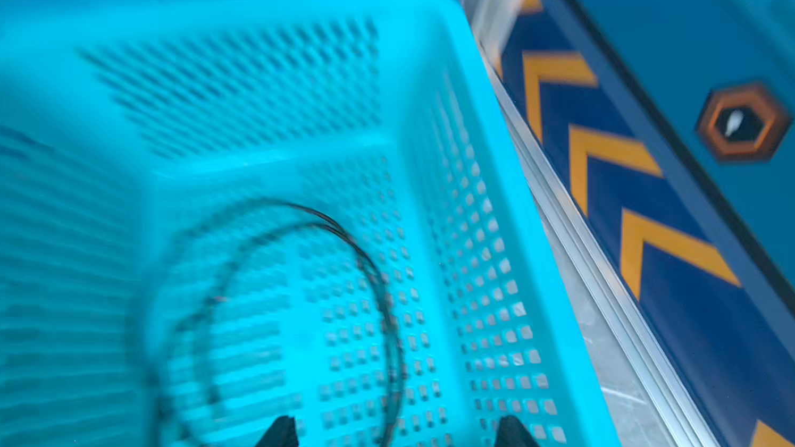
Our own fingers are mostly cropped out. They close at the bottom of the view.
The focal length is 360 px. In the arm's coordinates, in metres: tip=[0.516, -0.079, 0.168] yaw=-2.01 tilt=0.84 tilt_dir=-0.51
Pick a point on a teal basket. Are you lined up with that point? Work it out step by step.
Teal basket: pixel (110, 121)
Spot straight below the gripper: (387, 405)
Error right in the picture ≈ -0.185 m
Error up in the picture ≈ 0.158 m
Picture right, in the arm's axes = (cos(yaw), sin(yaw)) = (cos(-2.01), sin(-2.01)) = (-0.425, -0.905)
Picture up, in the arm's axes = (-sin(yaw), cos(yaw)) = (0.905, -0.425)
Move = error right × picture right + error up × picture up = -0.185 × (-0.425, -0.905) + 0.158 × (0.905, -0.425) = (0.222, 0.100) m
Target = tip + move = (0.516, -0.079) + (0.222, 0.100) = (0.738, 0.021) m
Distance to move = √(0.222² + 0.100²) = 0.243 m
Lined up (within 0.02 m)? 0.243 ≥ 0.02, so no
